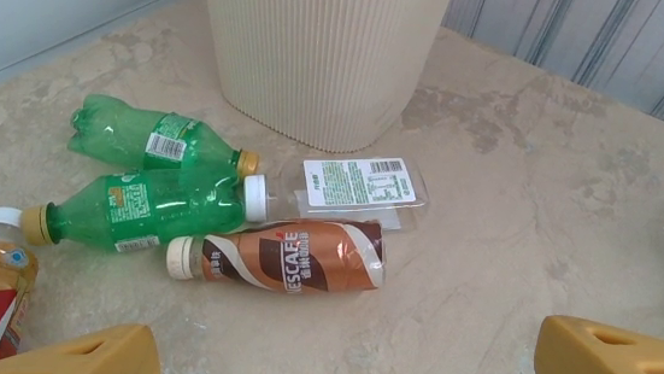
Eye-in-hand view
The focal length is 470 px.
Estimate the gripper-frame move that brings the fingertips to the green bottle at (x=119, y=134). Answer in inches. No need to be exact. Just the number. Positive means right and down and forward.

[-7, 3, 12]

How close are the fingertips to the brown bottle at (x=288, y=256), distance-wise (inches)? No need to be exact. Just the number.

10

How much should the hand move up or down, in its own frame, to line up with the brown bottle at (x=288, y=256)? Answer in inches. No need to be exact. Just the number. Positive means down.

5

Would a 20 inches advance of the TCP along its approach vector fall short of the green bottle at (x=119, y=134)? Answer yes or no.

no

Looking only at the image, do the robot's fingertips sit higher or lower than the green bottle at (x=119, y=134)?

lower

